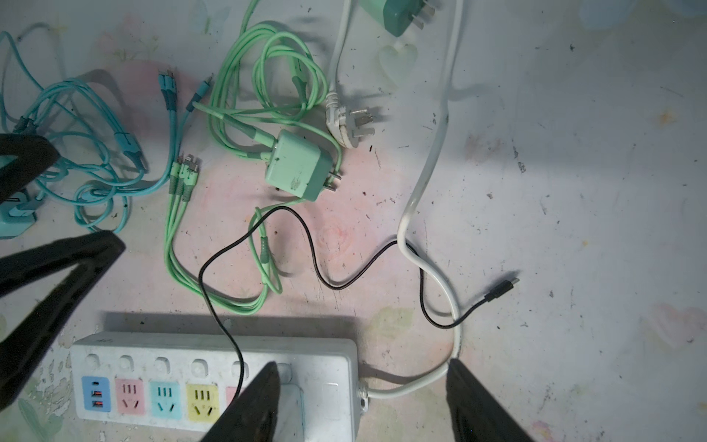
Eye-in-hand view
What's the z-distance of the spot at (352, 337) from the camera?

23.8 centimeters.

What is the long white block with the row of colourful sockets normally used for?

Powering several devices at once

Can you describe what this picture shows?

Blue, green, black and white cables, some with plugs or adapters, lie on a stained pale surface near a white unit with colourful sockets, with dark gripper parts at the edges.

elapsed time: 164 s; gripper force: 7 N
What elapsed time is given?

The elapsed time is 164 s.

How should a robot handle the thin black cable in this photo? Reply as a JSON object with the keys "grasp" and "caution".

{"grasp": "Pinch it gently by the firm connector at its free end", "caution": "Avoid yanking or sharply bending it, and lift it slowly where it crosses the other cord"}

